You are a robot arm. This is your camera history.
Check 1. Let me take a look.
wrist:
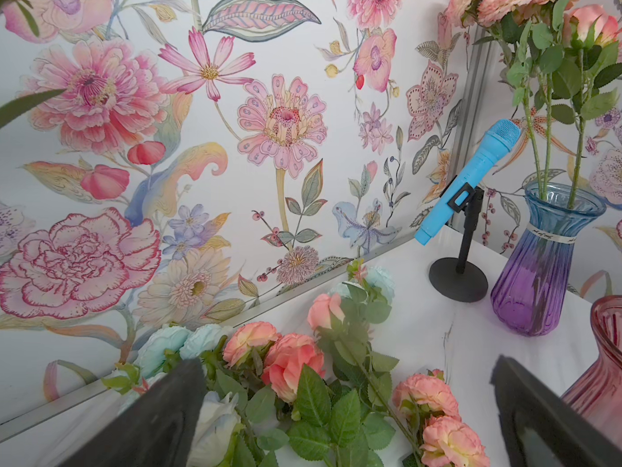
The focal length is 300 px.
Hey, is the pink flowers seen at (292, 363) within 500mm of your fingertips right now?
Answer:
Yes.
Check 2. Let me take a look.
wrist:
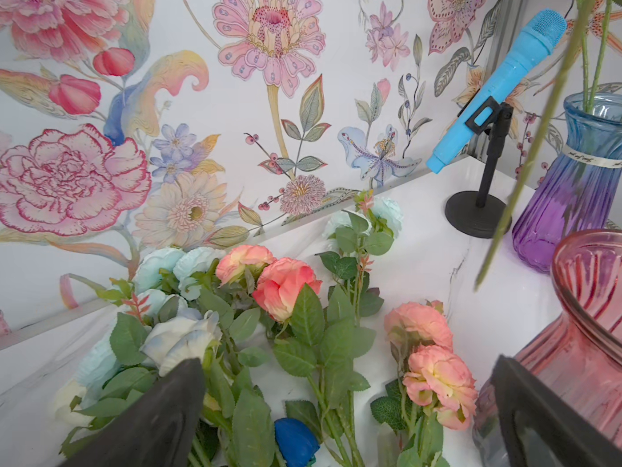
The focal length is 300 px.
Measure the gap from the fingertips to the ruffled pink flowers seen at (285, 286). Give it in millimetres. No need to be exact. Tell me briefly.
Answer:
Approximately 243mm.
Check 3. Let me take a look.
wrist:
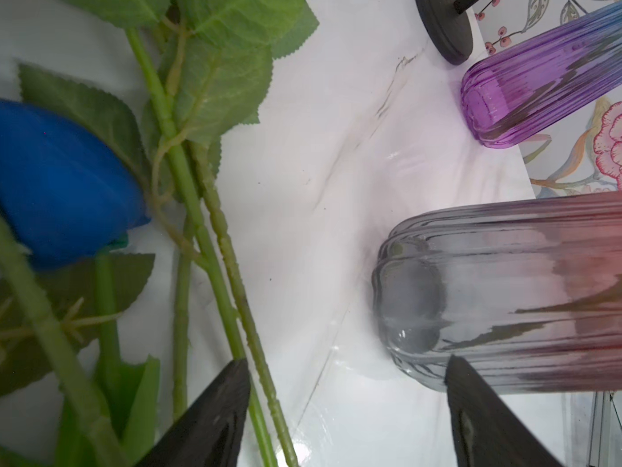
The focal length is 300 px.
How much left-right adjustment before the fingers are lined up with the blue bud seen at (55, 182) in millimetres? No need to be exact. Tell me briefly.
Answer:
It comes to 74mm to the left.
